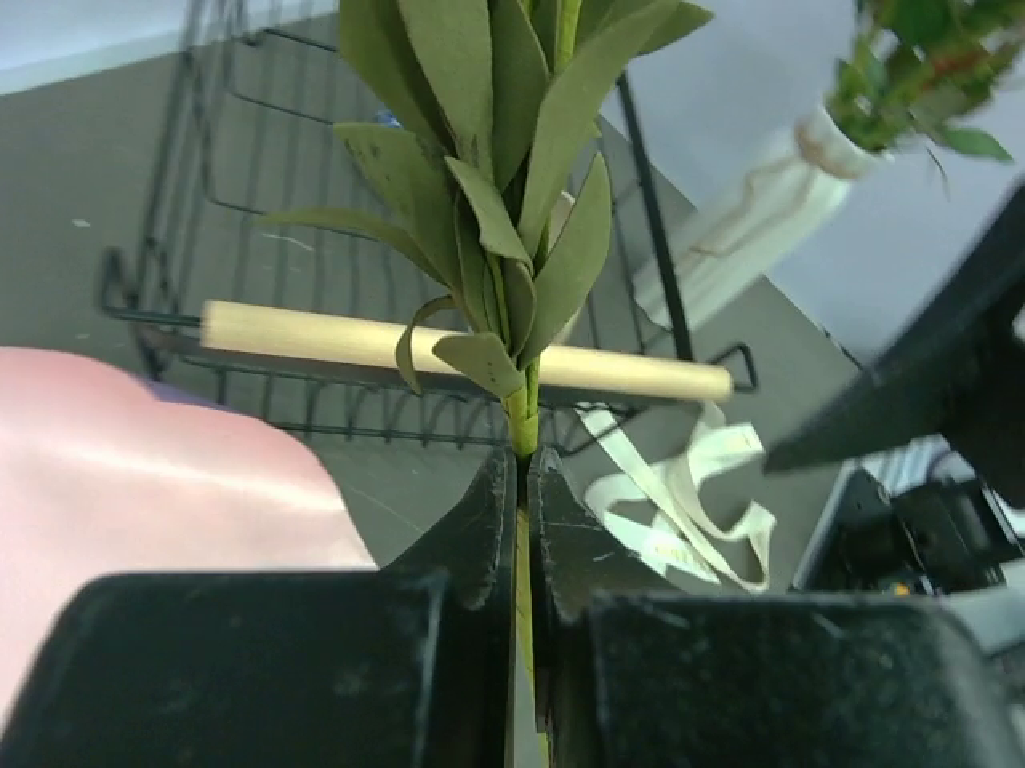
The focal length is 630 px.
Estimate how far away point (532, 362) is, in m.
0.125
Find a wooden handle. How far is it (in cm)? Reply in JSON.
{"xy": [250, 328], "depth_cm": 23.6}
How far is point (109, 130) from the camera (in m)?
0.470
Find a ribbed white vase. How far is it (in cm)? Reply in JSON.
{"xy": [806, 168], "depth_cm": 46.1}
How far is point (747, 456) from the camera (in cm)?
58.2
